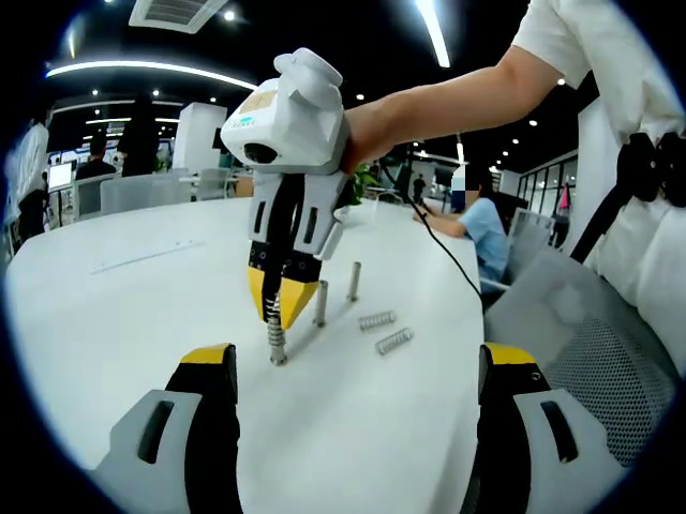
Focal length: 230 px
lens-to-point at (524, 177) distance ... 4820 mm
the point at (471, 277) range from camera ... 493 mm
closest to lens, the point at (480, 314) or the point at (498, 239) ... the point at (480, 314)
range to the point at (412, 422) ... 145 mm
